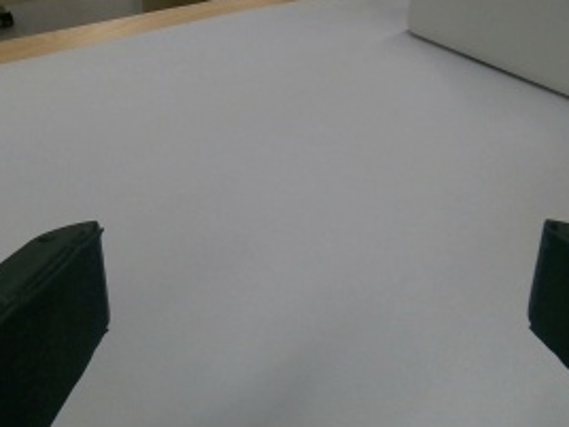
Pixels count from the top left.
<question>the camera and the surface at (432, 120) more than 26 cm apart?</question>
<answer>yes</answer>
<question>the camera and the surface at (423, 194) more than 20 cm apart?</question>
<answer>yes</answer>
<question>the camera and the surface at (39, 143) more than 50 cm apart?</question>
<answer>no</answer>
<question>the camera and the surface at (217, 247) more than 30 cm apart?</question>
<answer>no</answer>
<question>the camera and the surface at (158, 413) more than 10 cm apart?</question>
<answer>yes</answer>
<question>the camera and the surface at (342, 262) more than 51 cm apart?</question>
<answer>no</answer>
